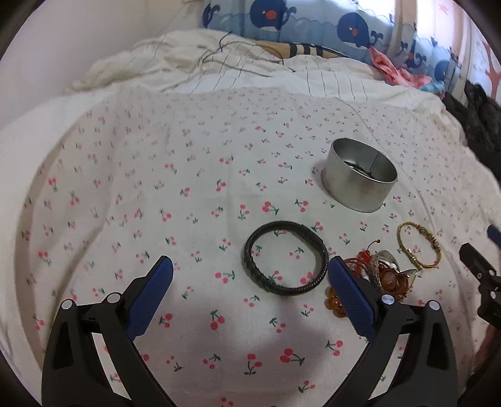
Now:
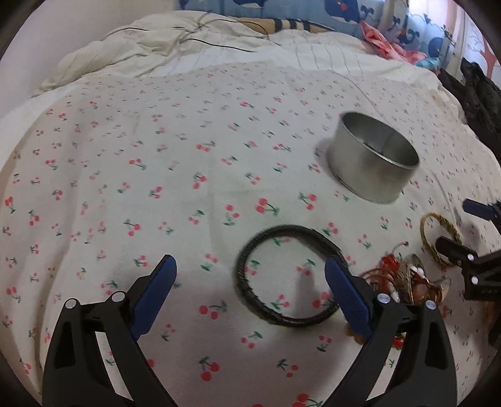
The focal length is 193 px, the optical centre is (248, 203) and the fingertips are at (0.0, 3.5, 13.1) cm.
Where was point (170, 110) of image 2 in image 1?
[196, 127]
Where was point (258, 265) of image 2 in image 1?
[260, 249]
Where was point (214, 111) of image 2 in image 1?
[233, 131]
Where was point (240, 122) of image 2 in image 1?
[254, 143]
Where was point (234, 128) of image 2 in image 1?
[249, 147]
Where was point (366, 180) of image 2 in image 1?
[350, 193]
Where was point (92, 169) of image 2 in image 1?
[127, 167]
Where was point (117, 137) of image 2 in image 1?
[150, 144]
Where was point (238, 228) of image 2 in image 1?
[247, 221]
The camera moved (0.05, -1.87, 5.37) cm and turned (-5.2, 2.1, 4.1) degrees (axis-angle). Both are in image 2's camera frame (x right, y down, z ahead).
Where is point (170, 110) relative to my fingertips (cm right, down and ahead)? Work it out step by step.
Match in image 1: (196, 127)
Lens distortion: too large to triangulate
Estimated depth ≈ 23.0 cm
Right of the camera ≈ -10.9 cm
Down from the camera ≈ -13.0 cm
Offset = (right, down, depth) - fingertips = (-10.9, -13.0, 23.0) - (0.0, 3.5, 13.1) = (-10.9, -16.5, 9.9) cm
Between the fingers? no
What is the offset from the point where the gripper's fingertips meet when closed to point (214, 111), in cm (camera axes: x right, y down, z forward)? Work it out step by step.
Match in image 1: (233, 131)
Lens distortion: small
With the camera's turn undone = (233, 131) rotated by (5.2, -2.1, -4.1) degrees = (219, 112)
Shift in x = 219 - 214 = 5 px, too small to triangulate
Estimated depth ≈ 22.8 cm
Right of the camera ≈ -4.5 cm
Down from the camera ≈ -12.0 cm
Offset = (right, down, depth) - fingertips = (-4.5, -12.0, 22.8) - (0.0, 3.5, 13.1) = (-4.5, -15.5, 9.7) cm
Between the fingers? no
